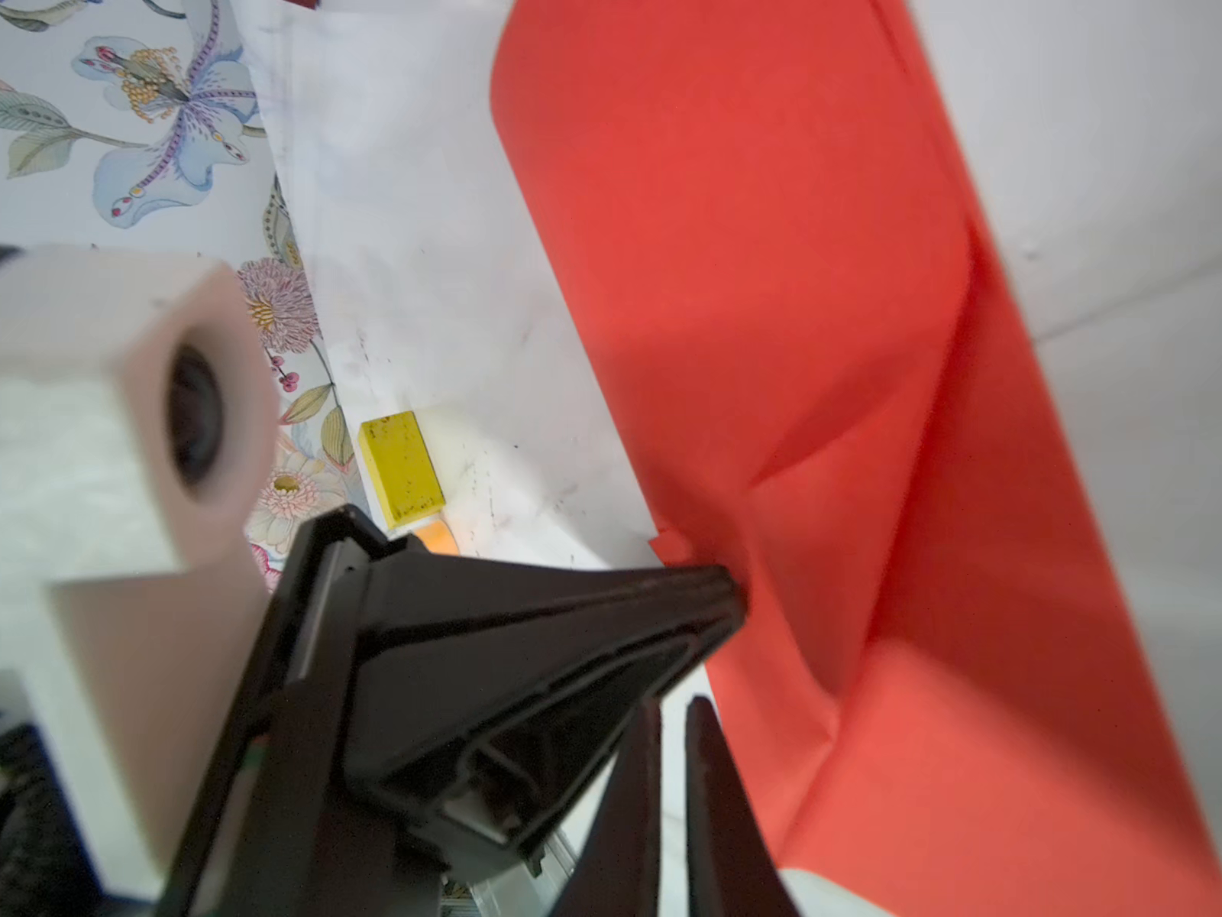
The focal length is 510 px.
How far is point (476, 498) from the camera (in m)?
0.266
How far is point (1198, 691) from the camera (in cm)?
6.5
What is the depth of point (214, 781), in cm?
9.1
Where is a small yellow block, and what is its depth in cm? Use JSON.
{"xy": [401, 468], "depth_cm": 30.8}
